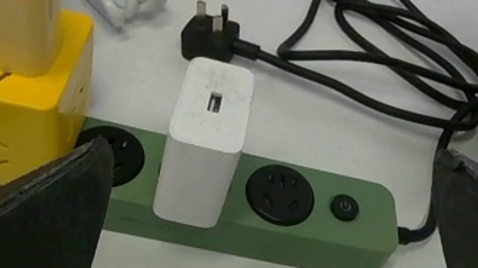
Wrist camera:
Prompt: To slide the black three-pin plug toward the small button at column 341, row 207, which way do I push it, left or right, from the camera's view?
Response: right

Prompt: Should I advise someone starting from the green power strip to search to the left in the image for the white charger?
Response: yes

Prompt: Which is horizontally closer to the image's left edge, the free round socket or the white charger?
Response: the white charger

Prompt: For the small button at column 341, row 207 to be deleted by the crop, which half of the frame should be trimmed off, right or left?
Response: right

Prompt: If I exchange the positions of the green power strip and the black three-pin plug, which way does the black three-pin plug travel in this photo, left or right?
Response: right

